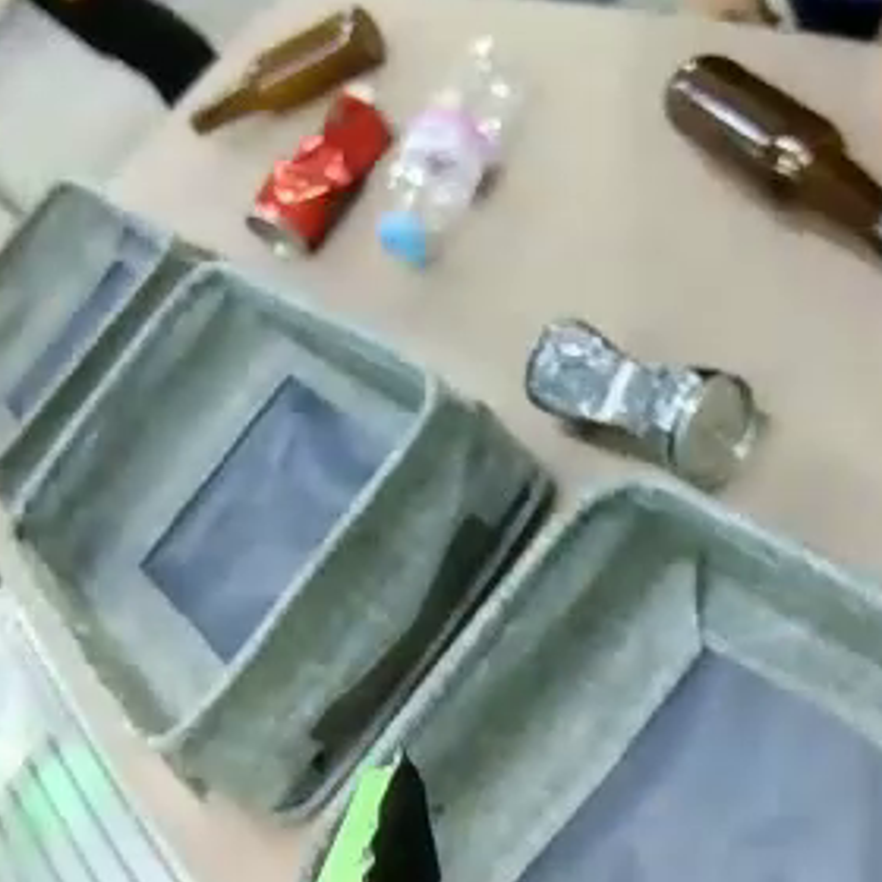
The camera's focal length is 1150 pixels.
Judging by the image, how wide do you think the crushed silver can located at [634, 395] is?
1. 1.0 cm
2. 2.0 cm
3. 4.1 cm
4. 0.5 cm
3
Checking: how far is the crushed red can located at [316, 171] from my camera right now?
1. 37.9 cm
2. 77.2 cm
2
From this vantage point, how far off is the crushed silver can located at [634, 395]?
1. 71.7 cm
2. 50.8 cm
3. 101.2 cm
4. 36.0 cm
2
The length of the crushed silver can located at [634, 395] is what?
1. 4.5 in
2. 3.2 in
1
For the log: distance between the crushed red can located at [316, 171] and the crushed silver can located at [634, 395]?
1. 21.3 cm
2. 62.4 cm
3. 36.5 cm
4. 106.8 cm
3
